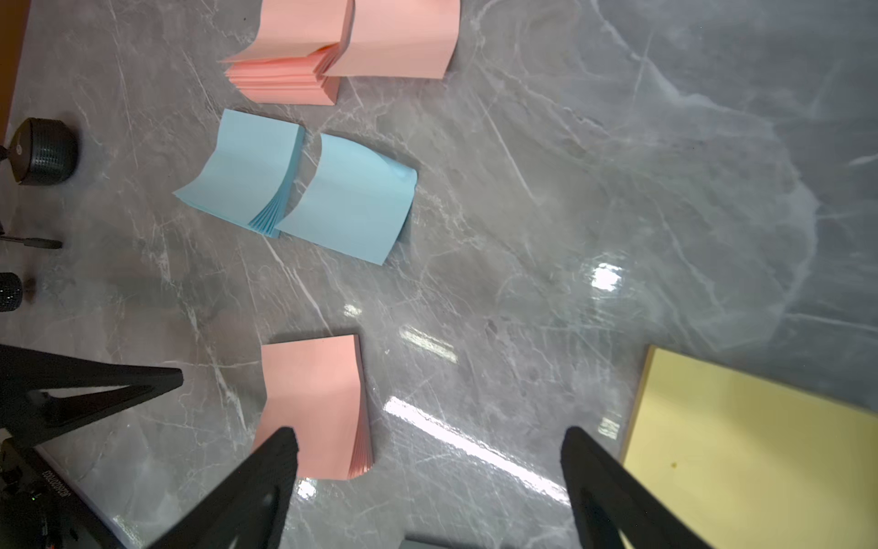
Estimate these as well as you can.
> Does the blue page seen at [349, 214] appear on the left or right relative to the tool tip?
Left
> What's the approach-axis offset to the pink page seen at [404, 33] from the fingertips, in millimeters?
173 millimeters
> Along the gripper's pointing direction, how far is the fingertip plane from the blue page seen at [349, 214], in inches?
5 inches
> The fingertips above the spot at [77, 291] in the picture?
No
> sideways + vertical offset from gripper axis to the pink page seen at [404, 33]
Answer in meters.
Left 0.02 meters; up 0.12 meters
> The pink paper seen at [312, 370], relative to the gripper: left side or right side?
Left
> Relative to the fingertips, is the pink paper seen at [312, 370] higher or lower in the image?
Higher
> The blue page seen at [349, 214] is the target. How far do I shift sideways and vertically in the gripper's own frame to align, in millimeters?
Left 53 millimeters; up 29 millimeters
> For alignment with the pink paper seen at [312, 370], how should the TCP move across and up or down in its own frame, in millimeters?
Left 80 millimeters; down 62 millimeters
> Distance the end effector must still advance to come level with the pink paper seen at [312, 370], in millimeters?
93 millimeters
